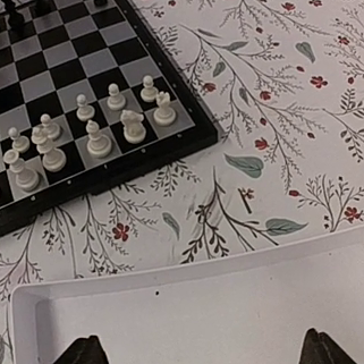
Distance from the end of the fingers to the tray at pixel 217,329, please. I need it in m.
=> 0.163
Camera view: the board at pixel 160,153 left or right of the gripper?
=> left
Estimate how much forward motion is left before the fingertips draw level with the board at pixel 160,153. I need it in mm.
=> 213
